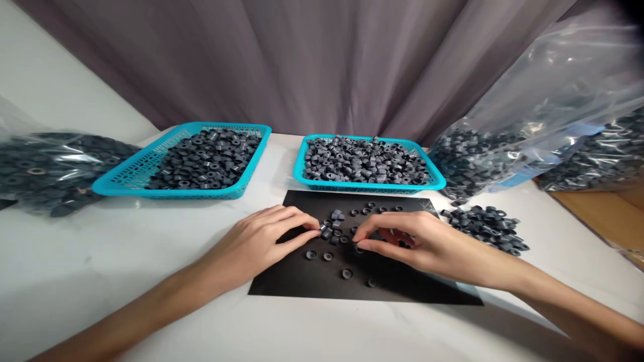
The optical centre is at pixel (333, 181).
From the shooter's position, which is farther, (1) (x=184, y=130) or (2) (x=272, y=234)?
(1) (x=184, y=130)

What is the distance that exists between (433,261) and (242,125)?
0.50 m

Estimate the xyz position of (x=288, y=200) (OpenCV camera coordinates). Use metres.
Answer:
(-0.087, 0.049, 0.306)

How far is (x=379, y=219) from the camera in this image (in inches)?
6.89

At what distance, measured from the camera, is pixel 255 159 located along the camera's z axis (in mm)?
301

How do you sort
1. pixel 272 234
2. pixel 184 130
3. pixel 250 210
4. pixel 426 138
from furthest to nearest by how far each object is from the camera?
pixel 426 138 → pixel 184 130 → pixel 250 210 → pixel 272 234

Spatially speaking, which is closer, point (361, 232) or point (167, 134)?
point (361, 232)

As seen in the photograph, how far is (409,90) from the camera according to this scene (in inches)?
13.62

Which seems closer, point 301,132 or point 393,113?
point 393,113

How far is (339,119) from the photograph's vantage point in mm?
431

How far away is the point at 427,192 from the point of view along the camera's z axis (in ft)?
1.16

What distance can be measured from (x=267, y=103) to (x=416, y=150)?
40.5 cm

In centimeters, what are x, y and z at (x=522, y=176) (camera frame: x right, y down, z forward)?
(36.6, -1.4, 31.0)

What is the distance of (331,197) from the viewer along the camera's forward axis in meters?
0.33

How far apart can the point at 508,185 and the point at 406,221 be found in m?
0.34

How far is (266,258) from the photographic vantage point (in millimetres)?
174

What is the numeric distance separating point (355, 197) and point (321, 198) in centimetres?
7.0

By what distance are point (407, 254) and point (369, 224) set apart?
5.1 centimetres

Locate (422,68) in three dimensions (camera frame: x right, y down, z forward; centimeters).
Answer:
(16.8, -28.5, 30.4)

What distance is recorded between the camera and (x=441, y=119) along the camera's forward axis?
0.42 metres

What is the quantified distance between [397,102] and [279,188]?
374 mm

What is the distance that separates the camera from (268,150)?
1.385ft

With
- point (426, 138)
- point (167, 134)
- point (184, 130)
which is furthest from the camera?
point (426, 138)
